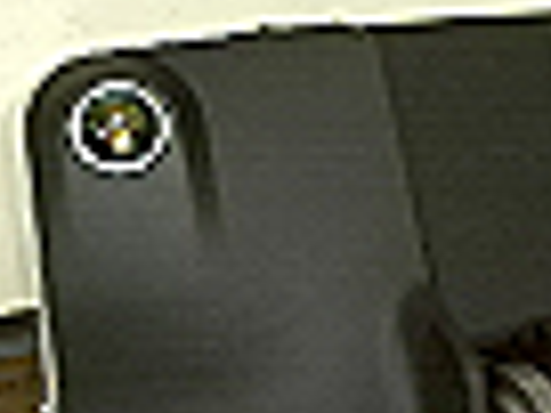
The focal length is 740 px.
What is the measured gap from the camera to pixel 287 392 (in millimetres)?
454

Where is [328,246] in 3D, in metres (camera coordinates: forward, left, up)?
(0.472, -0.034, -0.025)

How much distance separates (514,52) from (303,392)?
1.021 ft

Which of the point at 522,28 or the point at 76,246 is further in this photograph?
the point at 522,28

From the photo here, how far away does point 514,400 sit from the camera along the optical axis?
40.4 centimetres

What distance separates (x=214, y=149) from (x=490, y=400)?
0.225 meters

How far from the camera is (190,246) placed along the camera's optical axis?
46.5 cm

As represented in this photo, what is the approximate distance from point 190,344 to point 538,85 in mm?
327

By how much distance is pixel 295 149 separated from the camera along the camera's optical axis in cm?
48.1

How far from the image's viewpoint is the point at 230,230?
0.469 meters

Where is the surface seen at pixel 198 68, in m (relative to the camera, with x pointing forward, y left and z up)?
(0.480, 0.047, 0.088)

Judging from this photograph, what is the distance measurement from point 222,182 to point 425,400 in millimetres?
182

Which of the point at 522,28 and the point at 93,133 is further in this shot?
the point at 522,28

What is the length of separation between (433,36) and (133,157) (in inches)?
9.69

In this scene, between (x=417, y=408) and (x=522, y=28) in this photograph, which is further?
(x=522, y=28)

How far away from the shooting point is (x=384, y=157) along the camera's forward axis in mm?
485

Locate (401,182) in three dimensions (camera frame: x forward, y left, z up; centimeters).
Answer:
(48.3, -8.3, 1.6)

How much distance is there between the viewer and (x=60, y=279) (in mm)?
454

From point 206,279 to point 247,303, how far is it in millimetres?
28

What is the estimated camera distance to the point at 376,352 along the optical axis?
46.0 centimetres

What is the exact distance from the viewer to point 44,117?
1.507 feet
